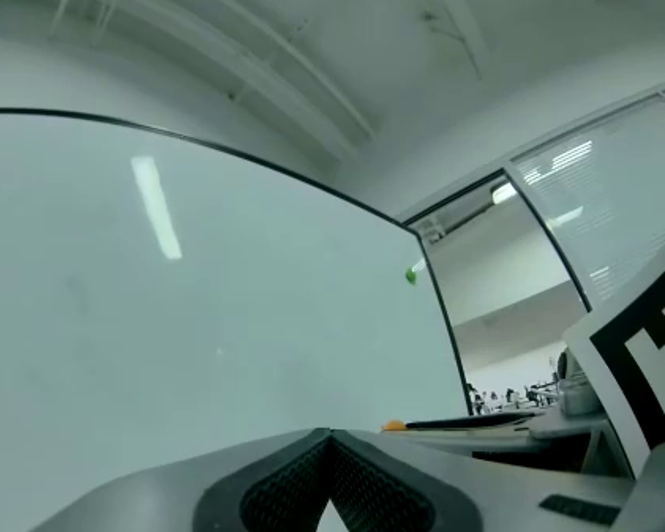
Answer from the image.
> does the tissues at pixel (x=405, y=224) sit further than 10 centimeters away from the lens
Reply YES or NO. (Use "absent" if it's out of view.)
absent
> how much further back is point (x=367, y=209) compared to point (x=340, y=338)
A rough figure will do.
Roughly 24 centimeters
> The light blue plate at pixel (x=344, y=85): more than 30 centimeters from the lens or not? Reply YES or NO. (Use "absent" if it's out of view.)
absent
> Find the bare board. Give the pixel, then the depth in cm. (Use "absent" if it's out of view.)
(x=133, y=307), 18 centimeters
